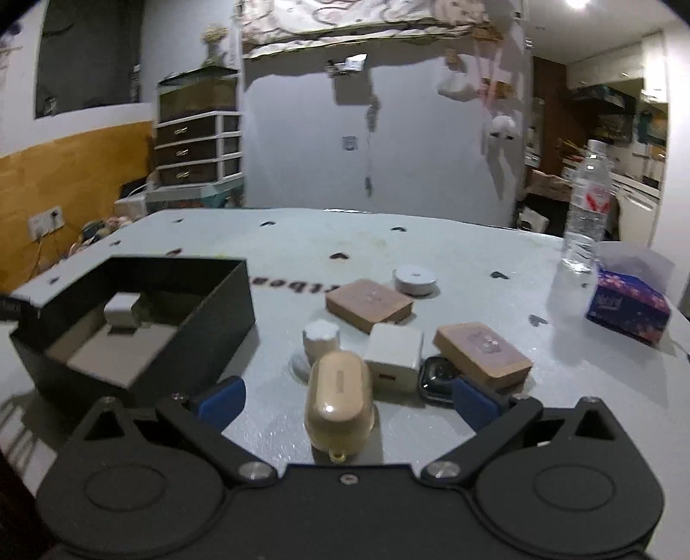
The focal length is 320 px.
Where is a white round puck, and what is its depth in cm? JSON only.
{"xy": [416, 280], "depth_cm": 36.0}
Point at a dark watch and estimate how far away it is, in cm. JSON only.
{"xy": [436, 377], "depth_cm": 22.9}
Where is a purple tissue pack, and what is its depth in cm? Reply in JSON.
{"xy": [628, 304], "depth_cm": 26.9}
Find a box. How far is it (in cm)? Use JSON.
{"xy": [216, 310], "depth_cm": 22.8}
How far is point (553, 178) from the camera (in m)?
0.932
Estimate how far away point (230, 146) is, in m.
1.086
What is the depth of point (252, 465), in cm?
5.6
